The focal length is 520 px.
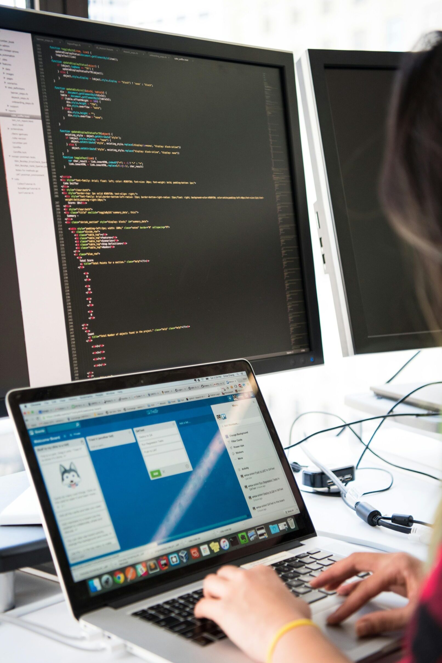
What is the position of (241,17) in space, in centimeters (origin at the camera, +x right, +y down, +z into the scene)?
(7, -106, 177)

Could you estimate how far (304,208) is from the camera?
2.79ft

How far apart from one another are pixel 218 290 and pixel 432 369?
4.42ft

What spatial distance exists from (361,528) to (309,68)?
0.71 meters

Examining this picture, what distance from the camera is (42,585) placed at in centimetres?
61

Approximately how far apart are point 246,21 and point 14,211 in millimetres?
1500

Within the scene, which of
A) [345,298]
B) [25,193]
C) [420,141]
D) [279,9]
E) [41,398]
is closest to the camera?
[420,141]

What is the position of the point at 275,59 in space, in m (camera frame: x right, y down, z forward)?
(0.09, -0.44, 0.84)

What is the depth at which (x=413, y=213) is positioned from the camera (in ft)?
1.44

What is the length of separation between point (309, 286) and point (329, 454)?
30 cm

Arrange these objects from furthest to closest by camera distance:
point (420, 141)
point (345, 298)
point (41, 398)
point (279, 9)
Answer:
point (279, 9) > point (345, 298) > point (41, 398) > point (420, 141)

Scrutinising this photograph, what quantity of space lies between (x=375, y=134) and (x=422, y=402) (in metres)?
0.48

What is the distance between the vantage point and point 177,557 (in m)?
0.52

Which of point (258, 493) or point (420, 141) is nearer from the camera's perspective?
point (420, 141)

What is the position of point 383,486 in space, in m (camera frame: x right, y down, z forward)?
(0.26, 0.25, 0.84)

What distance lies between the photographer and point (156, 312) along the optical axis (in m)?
0.71

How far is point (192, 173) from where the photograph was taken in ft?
2.47

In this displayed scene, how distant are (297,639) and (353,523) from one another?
1.14 ft

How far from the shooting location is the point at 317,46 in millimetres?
1842

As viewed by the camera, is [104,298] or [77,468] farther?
[104,298]

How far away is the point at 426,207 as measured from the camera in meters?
0.43

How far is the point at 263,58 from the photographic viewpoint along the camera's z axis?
0.83 m

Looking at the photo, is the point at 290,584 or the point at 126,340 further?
the point at 126,340
